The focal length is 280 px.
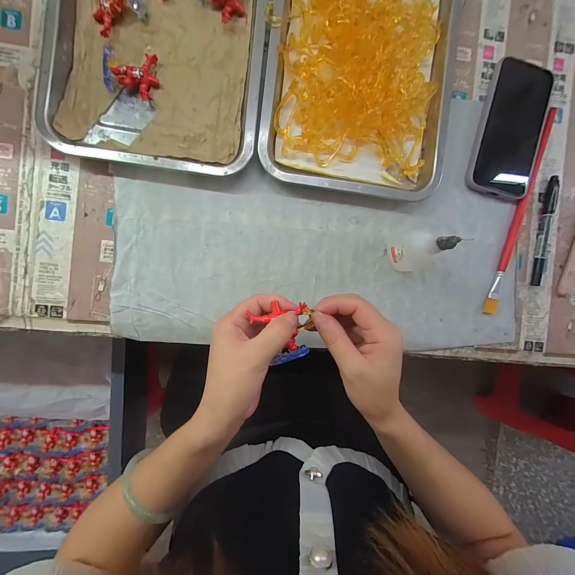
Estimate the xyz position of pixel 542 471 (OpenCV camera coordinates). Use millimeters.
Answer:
(1194, 861, 1289)

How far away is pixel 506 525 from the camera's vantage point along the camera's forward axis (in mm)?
275

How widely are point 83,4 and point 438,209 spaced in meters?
0.45

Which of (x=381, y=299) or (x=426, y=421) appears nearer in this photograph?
(x=381, y=299)

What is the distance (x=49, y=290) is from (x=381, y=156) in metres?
0.40

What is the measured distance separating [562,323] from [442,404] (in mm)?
1064

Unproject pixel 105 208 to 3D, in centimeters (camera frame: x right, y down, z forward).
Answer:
(-19.5, -8.5, 29.6)

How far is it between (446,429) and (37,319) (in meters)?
1.51

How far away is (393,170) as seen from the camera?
1.087ft

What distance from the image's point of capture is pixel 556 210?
35.9cm

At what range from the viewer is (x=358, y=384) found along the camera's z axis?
0.698ft

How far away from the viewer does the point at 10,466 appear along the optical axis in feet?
1.75

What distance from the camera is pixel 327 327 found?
0.22 metres

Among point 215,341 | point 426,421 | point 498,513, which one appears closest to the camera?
point 215,341

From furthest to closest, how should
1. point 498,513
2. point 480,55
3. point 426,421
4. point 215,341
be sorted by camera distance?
1. point 426,421
2. point 480,55
3. point 498,513
4. point 215,341

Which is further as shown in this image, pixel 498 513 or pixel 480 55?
pixel 480 55

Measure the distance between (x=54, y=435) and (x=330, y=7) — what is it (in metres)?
0.80

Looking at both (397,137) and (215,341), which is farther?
(397,137)

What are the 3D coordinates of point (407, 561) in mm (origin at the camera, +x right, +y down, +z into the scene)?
(65, 147, 148)

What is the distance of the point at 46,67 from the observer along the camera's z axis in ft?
0.90

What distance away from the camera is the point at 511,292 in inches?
13.80

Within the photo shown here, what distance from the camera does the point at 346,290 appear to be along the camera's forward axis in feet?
1.07

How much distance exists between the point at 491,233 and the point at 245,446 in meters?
0.39
